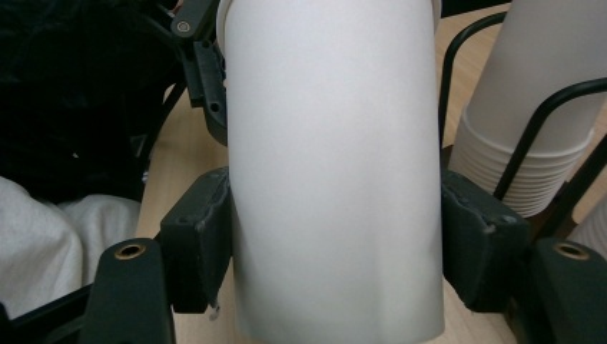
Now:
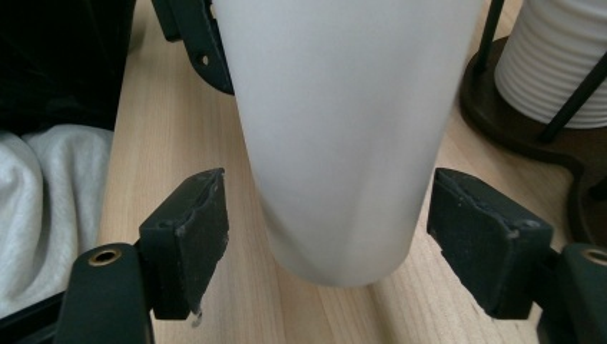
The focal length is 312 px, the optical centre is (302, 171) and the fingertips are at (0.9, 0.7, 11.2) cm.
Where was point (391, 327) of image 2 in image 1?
out of view
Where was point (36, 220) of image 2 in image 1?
[79, 274]
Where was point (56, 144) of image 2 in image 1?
[92, 211]
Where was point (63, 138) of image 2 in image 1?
[97, 206]
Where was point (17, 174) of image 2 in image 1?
[65, 234]
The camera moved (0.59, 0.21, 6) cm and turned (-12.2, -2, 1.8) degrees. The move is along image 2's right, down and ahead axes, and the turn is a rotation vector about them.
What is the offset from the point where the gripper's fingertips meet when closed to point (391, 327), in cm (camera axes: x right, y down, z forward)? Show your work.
In image 1: out of view, so can't triangulate
Estimated depth ≈ 14.9 cm
Right of the camera = (x - centre x) × depth / focal length = (391 - 302) × 14.9 / 312 = 4.3 cm
Down from the camera = (y - centre y) × depth / focal length = (327 - 171) × 14.9 / 312 = 7.5 cm
Offset = (right, down, depth) - fingertips = (4.3, 7.5, 14.9) - (0.9, 0.7, 11.2) = (3.4, 6.8, 3.7) cm
Between the fingers? no
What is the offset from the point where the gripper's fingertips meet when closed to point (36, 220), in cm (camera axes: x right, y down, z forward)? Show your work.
In image 1: (79, 274)
Lens distortion: small
Without the rotation = (79, 274) rotated by (12.2, 2, -1.8) degrees = (107, 209)
Parallax in x = 107 - 36 = 71 px
Pixels from centre = 107 - 302 = -195 px
Depth = (focal length × move right - pixels from centre × move ahead) / parallax = (312 × 0.59 - (-195) × 6) / 71 = (184.08 - (-1170)) / 71 = 1354.08 / 71 = 19.1 cm
Right of the camera ≈ -16.5 cm
Down from the camera ≈ 3.0 cm
Offset = (right, down, depth) - fingertips = (-16.5, 3.0, 19.1) - (0.9, 0.7, 11.2) = (-17.4, 2.3, 7.9) cm
Between the fingers? no
